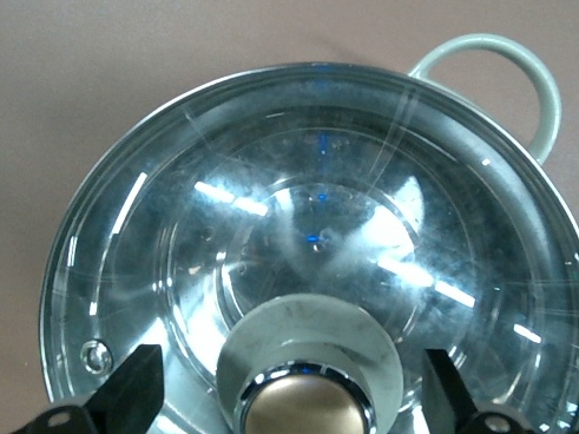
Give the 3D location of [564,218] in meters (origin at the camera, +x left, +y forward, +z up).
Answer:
(-0.110, 0.174, -0.001)

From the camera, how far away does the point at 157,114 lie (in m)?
0.186

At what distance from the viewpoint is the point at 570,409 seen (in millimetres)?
193

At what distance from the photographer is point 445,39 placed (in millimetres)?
299

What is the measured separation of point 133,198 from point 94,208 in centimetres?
1.6

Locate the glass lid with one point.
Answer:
[320, 267]

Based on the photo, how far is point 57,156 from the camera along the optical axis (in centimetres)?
33.5

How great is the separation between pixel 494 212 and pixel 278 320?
107mm

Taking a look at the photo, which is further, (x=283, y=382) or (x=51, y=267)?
(x=51, y=267)

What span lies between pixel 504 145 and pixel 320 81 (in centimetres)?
7.8

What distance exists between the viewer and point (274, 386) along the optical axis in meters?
0.143

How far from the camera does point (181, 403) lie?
0.230m

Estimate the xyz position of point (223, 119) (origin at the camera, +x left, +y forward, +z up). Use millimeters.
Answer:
(28, 198, 42)

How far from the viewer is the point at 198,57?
0.315 meters

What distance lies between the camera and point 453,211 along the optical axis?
0.704 feet

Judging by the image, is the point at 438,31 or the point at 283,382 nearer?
the point at 283,382

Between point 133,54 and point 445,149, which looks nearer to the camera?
point 445,149

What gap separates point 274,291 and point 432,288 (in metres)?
0.092
